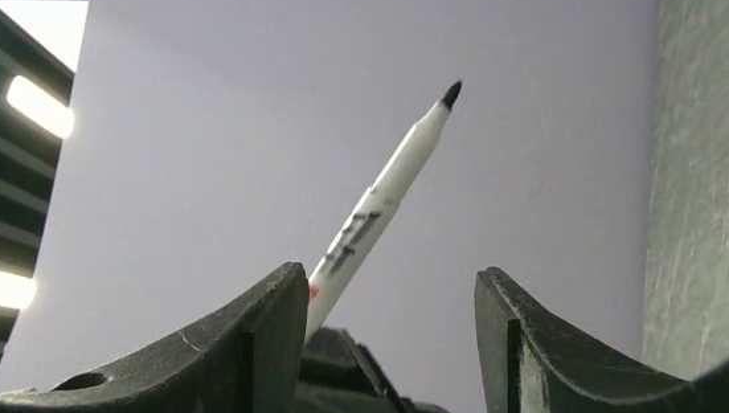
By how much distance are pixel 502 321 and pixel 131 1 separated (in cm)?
98.2

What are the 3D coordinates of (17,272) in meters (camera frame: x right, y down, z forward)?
(-1.470, 0.280, 2.560)

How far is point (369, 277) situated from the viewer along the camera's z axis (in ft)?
2.59

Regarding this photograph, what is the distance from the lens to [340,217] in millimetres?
813

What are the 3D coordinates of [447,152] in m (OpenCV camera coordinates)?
(0.119, -0.076, 0.808)

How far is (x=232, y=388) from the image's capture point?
8.9 cm

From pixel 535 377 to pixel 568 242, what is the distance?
72.2cm

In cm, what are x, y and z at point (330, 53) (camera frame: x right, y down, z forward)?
(-5.0, -22.8, 86.7)

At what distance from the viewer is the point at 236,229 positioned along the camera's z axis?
834mm

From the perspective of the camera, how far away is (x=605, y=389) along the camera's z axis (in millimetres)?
65

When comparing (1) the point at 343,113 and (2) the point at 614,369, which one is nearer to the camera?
(2) the point at 614,369

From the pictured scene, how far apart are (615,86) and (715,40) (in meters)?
0.22

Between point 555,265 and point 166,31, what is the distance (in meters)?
0.68

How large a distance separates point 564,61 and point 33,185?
96.14 inches

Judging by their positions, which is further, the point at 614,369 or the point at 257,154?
the point at 257,154

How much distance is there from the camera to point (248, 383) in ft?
0.32

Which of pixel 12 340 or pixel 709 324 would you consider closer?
pixel 709 324

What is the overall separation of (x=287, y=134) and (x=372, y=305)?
10.92 inches

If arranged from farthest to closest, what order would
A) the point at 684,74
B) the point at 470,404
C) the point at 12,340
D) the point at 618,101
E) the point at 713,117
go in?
1. the point at 12,340
2. the point at 618,101
3. the point at 470,404
4. the point at 684,74
5. the point at 713,117

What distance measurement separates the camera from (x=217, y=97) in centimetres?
88.1

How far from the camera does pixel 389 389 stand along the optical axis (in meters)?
0.23

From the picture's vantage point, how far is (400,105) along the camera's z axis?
2.736 feet

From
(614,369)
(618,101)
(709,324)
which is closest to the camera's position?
(614,369)
